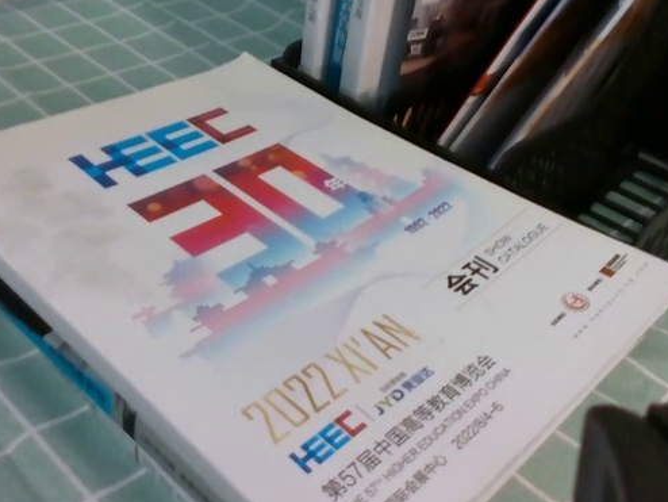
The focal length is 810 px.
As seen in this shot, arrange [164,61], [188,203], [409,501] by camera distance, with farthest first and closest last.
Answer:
[164,61] → [188,203] → [409,501]

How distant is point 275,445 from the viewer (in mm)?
277

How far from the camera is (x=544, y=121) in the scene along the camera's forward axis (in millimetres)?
452

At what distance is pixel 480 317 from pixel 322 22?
24.8cm

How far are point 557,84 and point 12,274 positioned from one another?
28.6 centimetres

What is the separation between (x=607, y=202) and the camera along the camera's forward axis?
579 millimetres

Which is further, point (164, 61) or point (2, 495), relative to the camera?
point (164, 61)

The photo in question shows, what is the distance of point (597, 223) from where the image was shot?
1.832 ft

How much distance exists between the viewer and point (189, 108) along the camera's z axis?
451mm

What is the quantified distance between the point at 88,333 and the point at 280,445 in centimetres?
8.8

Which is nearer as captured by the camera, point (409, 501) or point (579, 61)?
point (409, 501)

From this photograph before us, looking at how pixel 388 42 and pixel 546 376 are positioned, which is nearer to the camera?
pixel 546 376

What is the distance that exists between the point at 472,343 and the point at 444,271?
4.3 centimetres

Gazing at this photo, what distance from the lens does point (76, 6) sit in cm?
71.2

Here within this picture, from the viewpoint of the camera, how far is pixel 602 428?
0.11 meters

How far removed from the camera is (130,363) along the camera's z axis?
299mm

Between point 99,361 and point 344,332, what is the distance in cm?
9.4

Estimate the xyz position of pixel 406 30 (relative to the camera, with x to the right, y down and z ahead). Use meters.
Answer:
(0.042, -0.129, 0.479)

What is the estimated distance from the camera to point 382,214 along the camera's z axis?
0.39 m

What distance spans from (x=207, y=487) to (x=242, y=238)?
11.8 cm

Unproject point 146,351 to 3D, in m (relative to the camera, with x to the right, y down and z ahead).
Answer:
(-0.070, 0.038, 0.305)

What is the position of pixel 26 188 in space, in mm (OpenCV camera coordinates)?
(-144, -29, 378)

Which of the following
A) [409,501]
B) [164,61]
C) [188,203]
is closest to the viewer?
[409,501]
